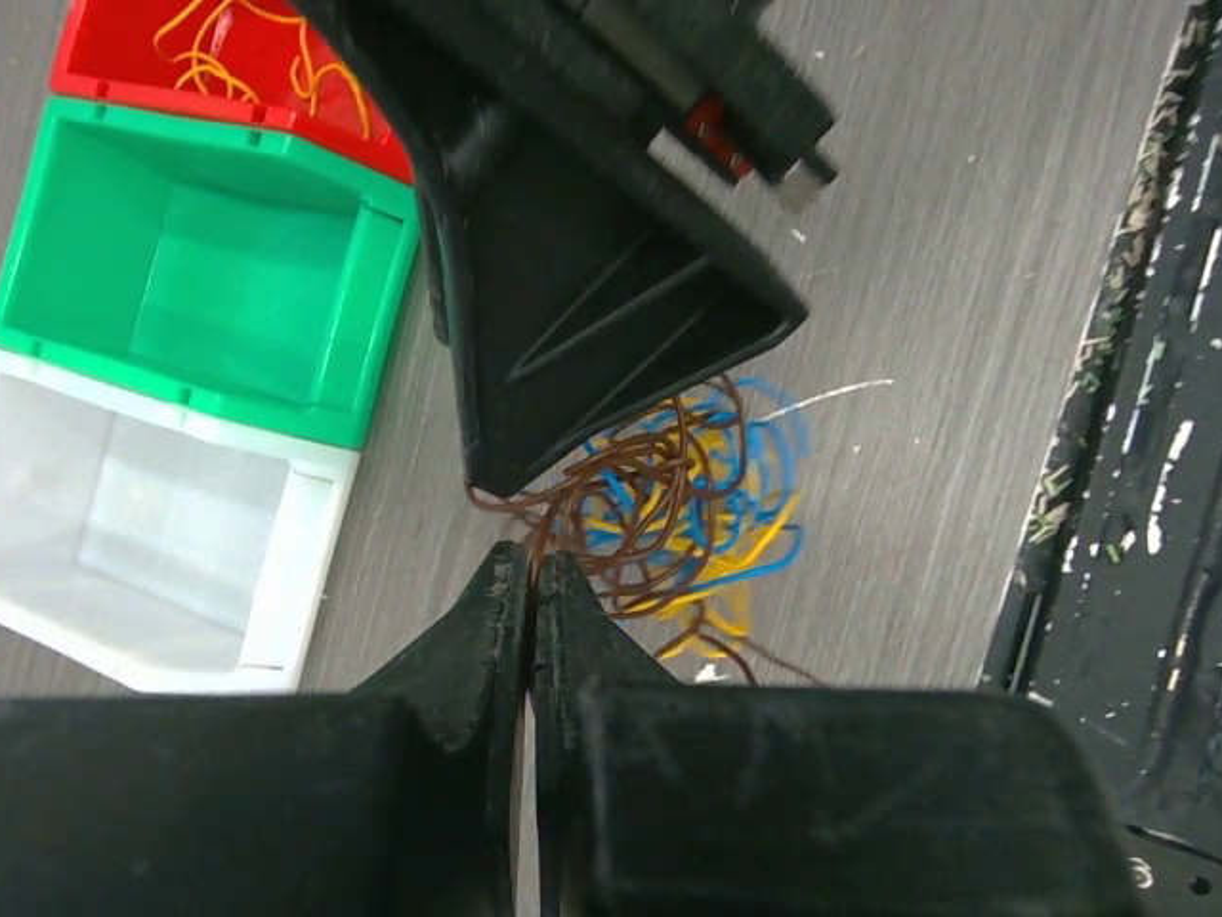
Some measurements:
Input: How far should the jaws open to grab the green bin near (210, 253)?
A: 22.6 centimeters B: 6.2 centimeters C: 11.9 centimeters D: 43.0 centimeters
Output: C
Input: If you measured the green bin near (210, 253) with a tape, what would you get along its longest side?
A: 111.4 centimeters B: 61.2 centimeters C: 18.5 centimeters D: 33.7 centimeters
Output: C
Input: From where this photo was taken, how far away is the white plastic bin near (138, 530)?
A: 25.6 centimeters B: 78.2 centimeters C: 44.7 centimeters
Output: C
